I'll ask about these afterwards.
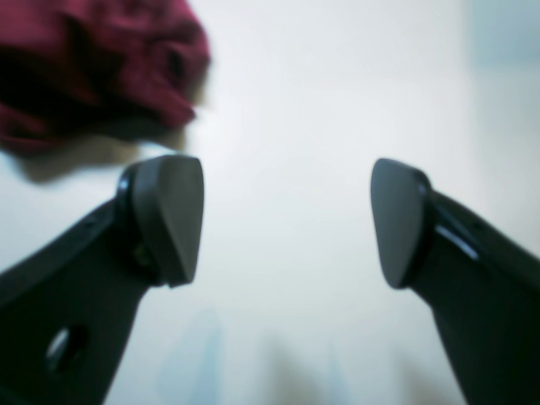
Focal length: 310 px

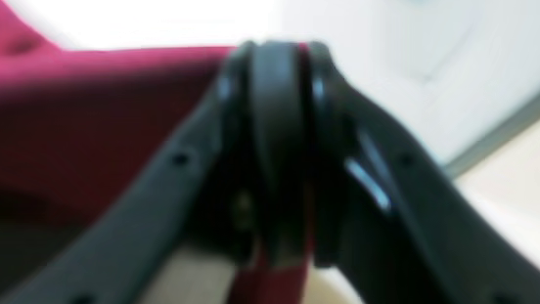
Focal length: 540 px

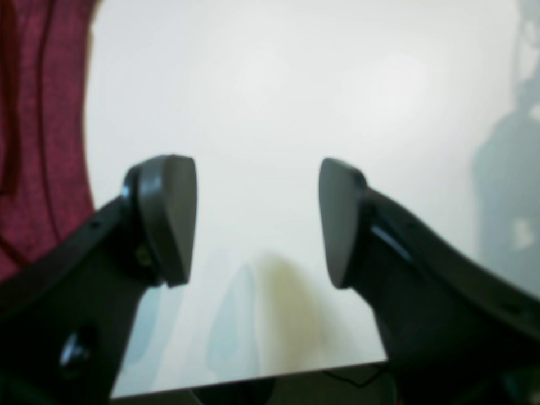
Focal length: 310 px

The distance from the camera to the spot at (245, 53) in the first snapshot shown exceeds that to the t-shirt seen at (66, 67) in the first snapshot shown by 6 cm.
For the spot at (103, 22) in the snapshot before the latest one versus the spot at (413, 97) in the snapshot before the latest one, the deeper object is the spot at (413, 97) in the snapshot before the latest one.
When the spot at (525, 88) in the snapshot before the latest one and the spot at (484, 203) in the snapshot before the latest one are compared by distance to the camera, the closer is the spot at (525, 88) in the snapshot before the latest one.
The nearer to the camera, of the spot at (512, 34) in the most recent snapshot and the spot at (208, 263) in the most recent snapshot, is the spot at (208, 263) in the most recent snapshot.
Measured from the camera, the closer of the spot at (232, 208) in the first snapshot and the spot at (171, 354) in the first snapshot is the spot at (171, 354) in the first snapshot.
